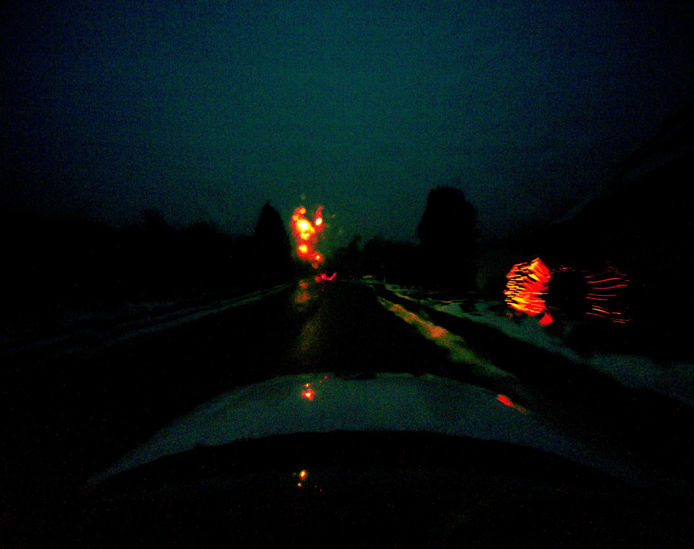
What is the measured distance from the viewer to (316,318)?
925 centimetres

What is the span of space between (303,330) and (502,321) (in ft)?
18.6

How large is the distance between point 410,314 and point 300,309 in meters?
5.15

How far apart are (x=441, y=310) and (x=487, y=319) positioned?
103 inches

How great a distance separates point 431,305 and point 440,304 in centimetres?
37

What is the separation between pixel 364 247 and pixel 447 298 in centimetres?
4692

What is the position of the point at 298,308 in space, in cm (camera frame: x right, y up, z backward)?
(-248, -161, -1200)

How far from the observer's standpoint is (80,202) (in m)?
8.39

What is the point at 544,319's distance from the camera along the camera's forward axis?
6.68m

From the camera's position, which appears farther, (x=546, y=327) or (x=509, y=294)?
(x=509, y=294)

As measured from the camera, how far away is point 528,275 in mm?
9490

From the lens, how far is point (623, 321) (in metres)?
7.45

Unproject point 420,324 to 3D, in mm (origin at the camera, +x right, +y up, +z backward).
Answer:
(1944, -1442, -7366)

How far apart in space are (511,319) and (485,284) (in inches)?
372

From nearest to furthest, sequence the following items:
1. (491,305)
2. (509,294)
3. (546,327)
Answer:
1. (546,327)
2. (491,305)
3. (509,294)

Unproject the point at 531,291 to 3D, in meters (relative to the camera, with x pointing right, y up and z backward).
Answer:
(6.47, -0.65, -9.37)

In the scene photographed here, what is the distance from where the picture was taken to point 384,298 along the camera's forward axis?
14572 millimetres

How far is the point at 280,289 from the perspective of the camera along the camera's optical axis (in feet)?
79.1

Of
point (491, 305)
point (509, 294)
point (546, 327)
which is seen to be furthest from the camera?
point (509, 294)

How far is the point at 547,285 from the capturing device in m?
8.23

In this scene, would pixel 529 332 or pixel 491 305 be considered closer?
pixel 529 332

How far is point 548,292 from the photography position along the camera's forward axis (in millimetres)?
8218
